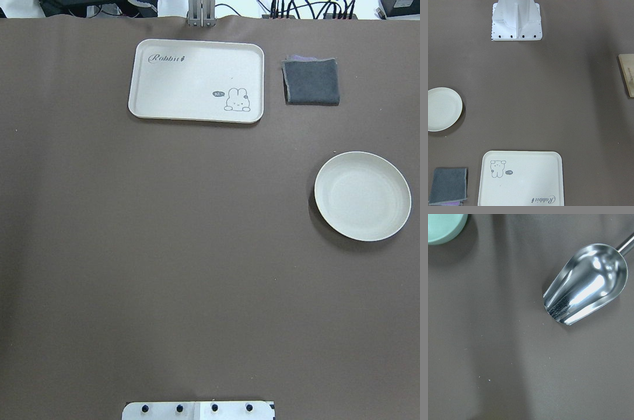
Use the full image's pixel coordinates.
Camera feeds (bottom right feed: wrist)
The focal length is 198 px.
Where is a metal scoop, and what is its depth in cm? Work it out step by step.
Position in the image: (587, 285)
Edge pixels: (589, 244), (626, 282)
Apparent span = √((626 − 589)² + (282 − 244)²) = 53 px
Real span ≈ 8.4 cm
Depth = focal length × real span / apparent span = 198 × 8.4 / 53 = 31.4 cm
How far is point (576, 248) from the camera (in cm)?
36.2
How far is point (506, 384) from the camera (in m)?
0.369
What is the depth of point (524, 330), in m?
0.367
